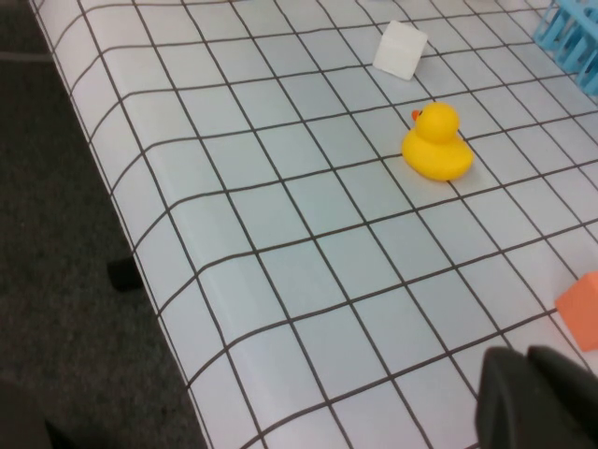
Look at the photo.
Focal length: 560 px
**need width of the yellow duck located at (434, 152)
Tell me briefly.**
Something like 39 mm.

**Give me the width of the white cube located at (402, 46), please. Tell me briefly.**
Looks like 33 mm.

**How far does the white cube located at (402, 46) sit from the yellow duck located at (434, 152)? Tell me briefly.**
109 mm

